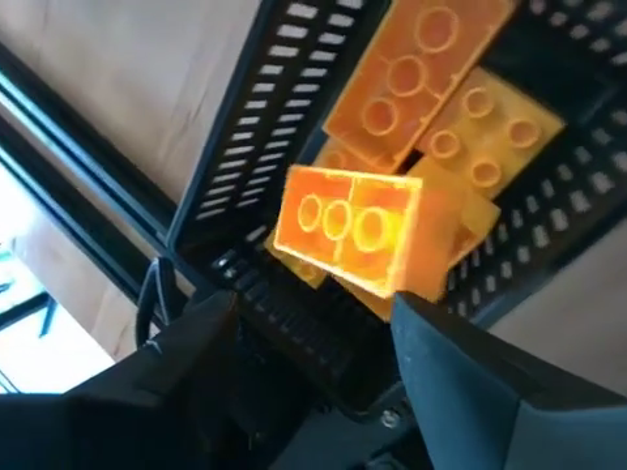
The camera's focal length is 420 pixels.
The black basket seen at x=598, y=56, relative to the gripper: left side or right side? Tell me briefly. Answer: Going by the photo, right.
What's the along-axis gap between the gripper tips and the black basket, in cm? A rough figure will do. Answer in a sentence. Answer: I'd say 4 cm.
